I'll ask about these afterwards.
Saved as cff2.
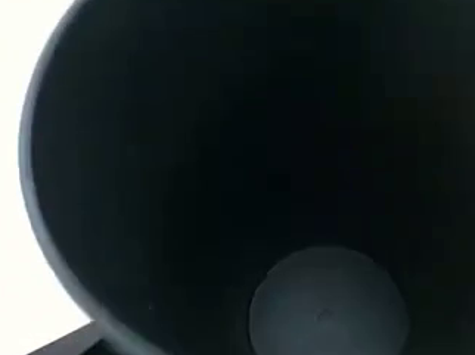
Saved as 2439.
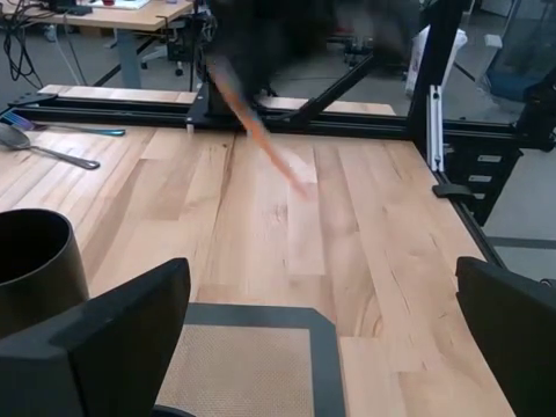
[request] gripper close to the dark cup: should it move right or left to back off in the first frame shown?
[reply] left
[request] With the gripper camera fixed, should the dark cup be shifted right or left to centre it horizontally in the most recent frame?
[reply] right
